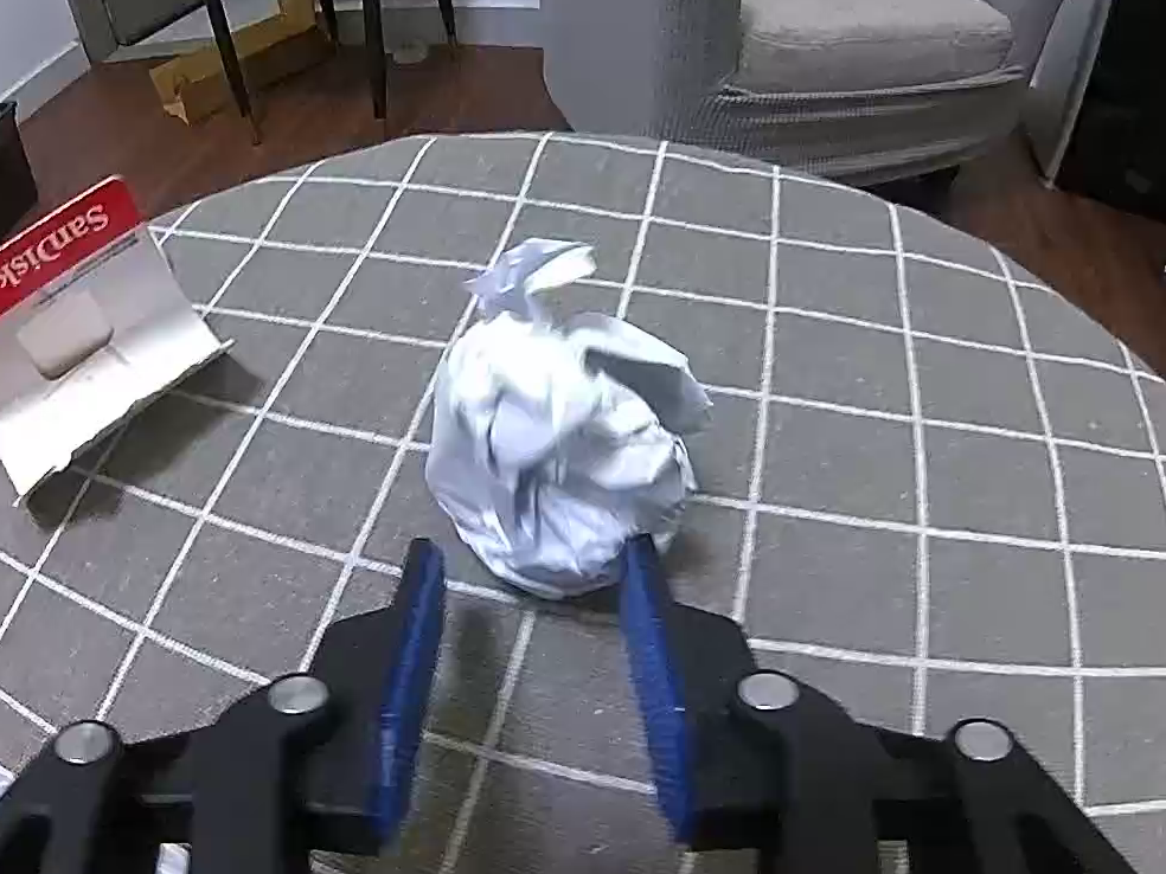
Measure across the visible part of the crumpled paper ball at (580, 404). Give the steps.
True size ~ 5.0 cm
Edge pixels: (449, 518), (657, 338)
Apparent size = sqrt((657 - 449)**2 + (518 - 338)**2) = 275 px
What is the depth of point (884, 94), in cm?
79.0
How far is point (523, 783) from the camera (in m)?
0.12
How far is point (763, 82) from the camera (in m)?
0.74
